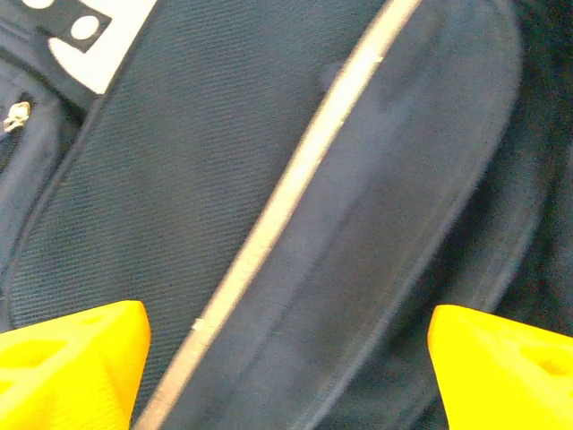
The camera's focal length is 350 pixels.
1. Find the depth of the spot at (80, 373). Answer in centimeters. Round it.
7
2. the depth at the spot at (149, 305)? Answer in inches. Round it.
5
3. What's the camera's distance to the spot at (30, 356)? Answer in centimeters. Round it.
7
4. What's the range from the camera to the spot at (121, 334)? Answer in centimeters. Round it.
8
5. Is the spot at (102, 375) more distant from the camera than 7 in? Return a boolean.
false
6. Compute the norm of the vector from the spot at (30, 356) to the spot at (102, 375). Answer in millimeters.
15
